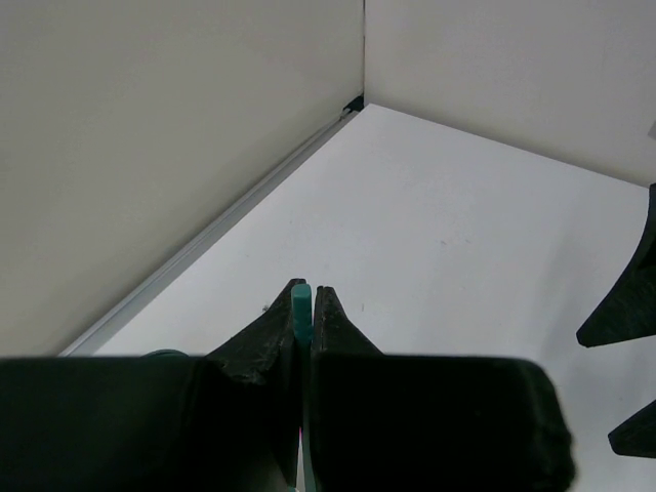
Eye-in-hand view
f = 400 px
depth reading for the surface at 36,187 (millimetres): 424
depth reading for the teal utensil at 300,301 (millimetres): 122
depth reading for the surface at 23,289 (millimetres): 461
depth reading for the surface at 481,21 (millimetres): 652
depth reading for the surface at 103,34 (millimetres): 411
depth reading for the surface at 13,114 (millimetres): 379
camera depth of the surface at 652,107 (millimetres): 595
